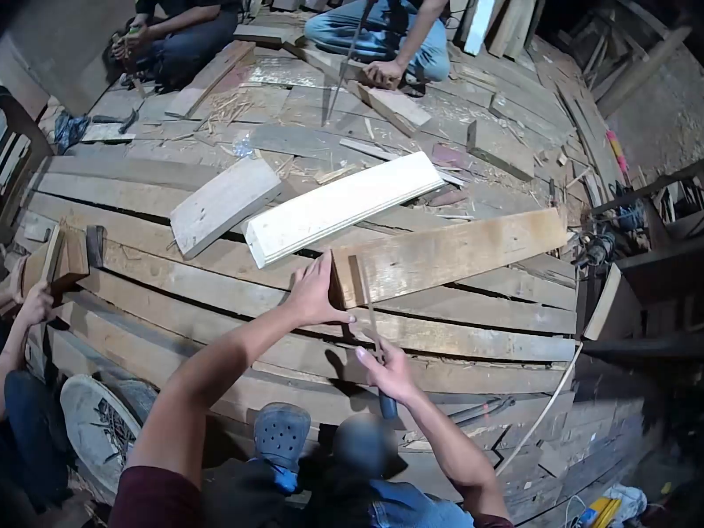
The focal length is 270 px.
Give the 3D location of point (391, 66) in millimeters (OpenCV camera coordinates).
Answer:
(123, -614, 673)

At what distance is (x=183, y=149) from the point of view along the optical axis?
66.0 cm

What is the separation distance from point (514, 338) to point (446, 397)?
246 millimetres

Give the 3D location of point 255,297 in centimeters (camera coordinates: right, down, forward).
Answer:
(-19.7, 6.9, 52.6)

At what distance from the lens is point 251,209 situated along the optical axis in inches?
20.90

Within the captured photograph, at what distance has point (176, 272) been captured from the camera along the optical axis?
0.509 m

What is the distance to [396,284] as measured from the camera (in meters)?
0.505

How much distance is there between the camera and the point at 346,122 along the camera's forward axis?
774 mm

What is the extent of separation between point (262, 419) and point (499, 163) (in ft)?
3.367

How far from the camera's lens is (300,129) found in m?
0.743

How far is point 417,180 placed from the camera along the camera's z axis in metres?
0.609

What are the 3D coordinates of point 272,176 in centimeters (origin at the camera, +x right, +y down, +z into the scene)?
(-16.4, -17.9, 51.9)

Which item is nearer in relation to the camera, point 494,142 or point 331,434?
point 331,434

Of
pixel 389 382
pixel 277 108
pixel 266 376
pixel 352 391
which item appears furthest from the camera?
pixel 277 108

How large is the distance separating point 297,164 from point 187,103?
1.670 feet

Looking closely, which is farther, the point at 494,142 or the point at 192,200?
the point at 494,142

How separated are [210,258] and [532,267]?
828 millimetres

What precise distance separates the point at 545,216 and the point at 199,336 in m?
0.897

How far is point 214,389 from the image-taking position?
0.271 metres

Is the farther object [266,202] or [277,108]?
[277,108]

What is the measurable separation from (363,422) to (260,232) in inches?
17.31

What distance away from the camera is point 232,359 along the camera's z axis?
11.84 inches

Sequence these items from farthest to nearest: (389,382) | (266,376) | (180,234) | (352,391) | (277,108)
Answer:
1. (277,108)
2. (352,391)
3. (266,376)
4. (180,234)
5. (389,382)
